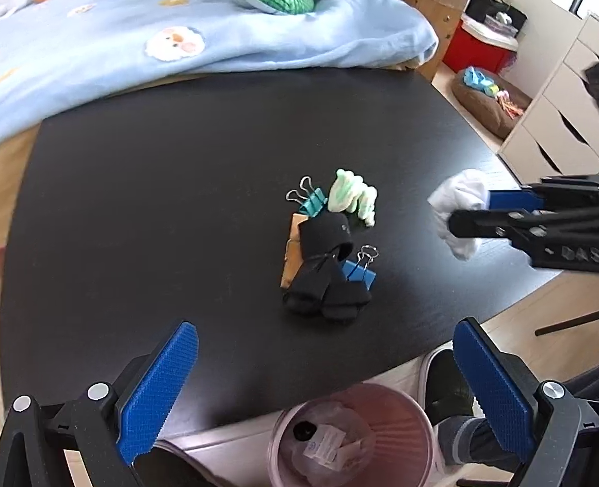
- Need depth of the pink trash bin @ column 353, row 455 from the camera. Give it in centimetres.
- 44.7 centimetres
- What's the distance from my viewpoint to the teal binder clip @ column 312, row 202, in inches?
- 10.4 inches
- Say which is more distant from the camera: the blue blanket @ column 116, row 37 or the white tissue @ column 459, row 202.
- The blue blanket
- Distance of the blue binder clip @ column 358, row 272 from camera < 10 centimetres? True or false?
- False
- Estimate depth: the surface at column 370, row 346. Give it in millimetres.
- 216 millimetres
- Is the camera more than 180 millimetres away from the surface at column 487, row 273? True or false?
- True
